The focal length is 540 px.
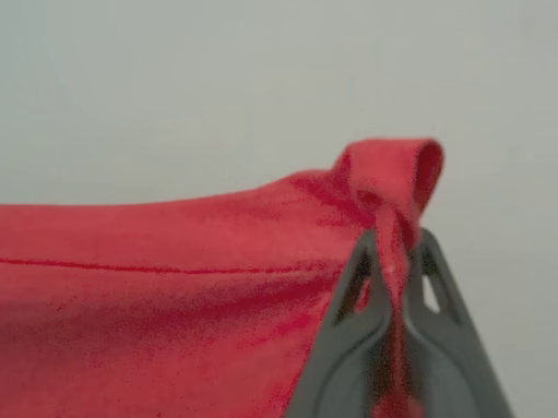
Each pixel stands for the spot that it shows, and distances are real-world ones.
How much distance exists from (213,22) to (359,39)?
0.116 m

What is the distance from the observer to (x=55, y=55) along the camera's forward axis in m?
0.487

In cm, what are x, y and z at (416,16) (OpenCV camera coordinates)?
(9.8, -13.9, 37.3)

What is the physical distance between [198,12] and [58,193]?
21.8 cm

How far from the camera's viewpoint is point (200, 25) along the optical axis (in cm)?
43.4

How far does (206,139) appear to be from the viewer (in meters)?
0.460

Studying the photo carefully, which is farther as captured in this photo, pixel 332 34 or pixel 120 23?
pixel 120 23

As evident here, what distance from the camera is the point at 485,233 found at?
0.397 metres

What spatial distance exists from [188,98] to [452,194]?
0.227 metres

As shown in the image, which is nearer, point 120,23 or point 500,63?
point 500,63

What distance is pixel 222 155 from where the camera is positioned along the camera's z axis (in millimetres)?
458

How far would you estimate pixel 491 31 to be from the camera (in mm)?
357

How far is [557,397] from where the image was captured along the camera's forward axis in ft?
1.365

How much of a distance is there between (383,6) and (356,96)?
0.224 ft

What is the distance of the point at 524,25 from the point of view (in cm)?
34.8

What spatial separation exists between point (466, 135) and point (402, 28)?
0.300ft

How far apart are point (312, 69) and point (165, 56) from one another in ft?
0.400

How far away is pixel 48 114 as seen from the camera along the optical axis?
0.508 metres

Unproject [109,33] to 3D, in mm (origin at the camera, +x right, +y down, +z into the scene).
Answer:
(-133, -141, 463)

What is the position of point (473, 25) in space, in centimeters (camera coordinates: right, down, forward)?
(13.6, -13.1, 36.1)
